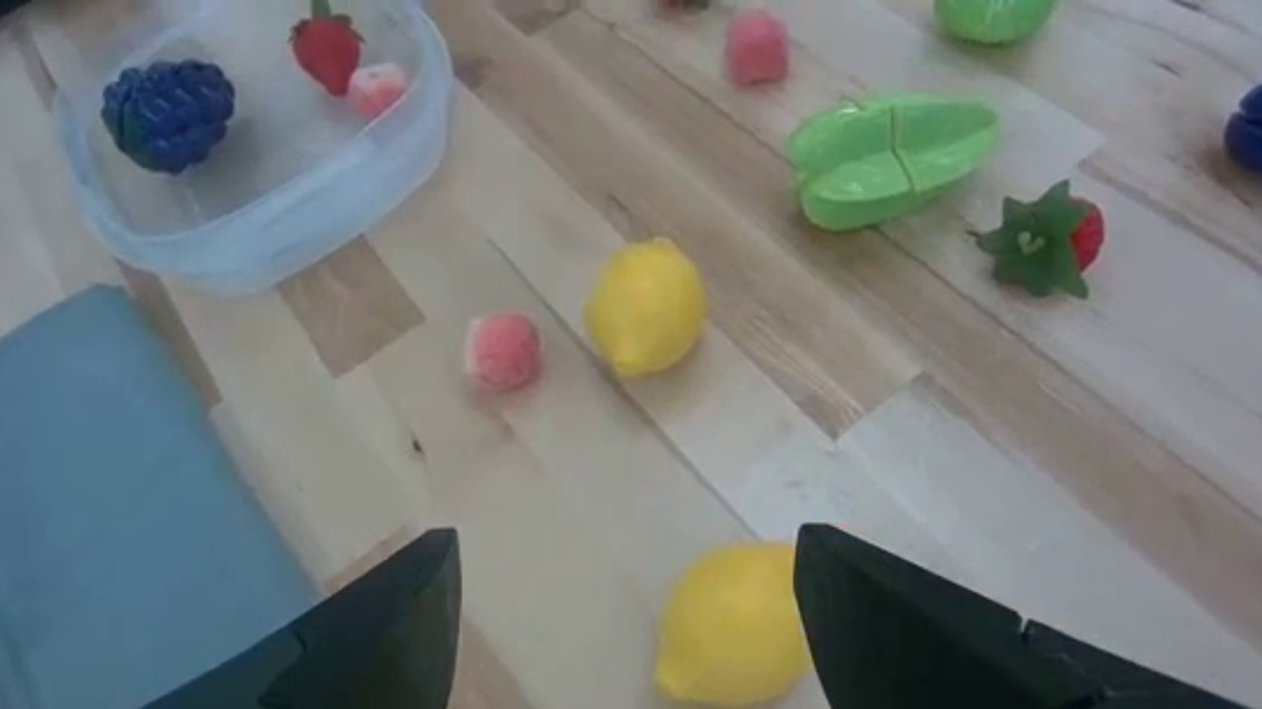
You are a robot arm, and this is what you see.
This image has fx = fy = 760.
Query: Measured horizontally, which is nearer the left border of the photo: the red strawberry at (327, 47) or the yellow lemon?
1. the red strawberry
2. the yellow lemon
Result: 1.
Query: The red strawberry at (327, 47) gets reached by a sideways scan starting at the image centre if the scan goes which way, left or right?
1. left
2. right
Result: 1.
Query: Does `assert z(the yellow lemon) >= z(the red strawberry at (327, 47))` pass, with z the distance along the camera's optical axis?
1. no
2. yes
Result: 1.
